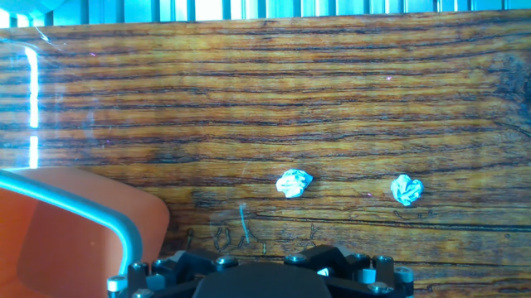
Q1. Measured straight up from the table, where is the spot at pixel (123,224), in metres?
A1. 0.142

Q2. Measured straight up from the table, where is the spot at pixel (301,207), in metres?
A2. 0.000

